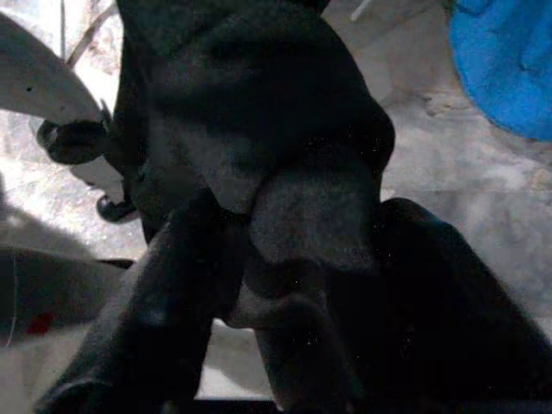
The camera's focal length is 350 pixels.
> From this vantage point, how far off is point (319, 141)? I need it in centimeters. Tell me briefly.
Looks like 8.5 centimeters.
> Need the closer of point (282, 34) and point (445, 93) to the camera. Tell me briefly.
Looks like point (282, 34).
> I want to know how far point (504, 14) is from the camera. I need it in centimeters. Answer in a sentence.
The depth is 70.6 centimeters.
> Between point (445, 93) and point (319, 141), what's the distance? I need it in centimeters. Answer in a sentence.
That's roughly 98.3 centimeters.
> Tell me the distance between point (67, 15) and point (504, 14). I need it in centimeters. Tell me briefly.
Straight line: 105.6 centimeters.
